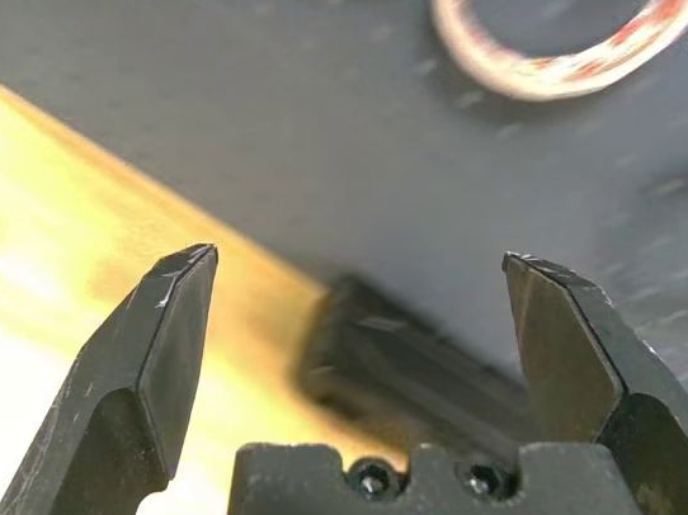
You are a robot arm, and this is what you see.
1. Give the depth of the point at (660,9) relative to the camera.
The camera depth at the point at (660,9) is 17.7 cm.
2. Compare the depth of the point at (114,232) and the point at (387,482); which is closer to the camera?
In the depth comparison of the point at (114,232) and the point at (387,482), the closer one is the point at (387,482).
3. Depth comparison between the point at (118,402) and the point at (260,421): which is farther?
Of the two, the point at (118,402) and the point at (260,421), the farther is the point at (260,421).
